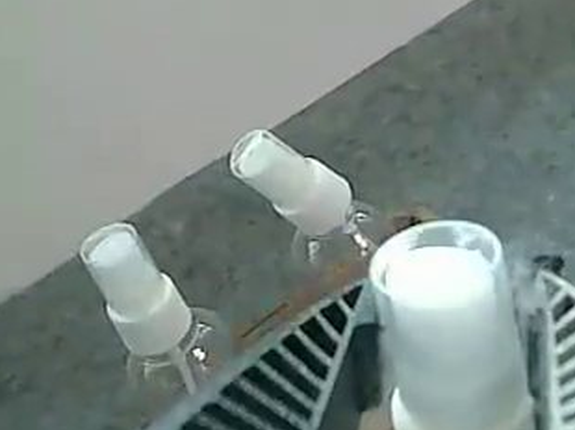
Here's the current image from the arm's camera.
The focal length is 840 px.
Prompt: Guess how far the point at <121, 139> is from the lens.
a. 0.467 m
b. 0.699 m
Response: a

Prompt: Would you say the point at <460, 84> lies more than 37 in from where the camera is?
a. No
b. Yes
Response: a

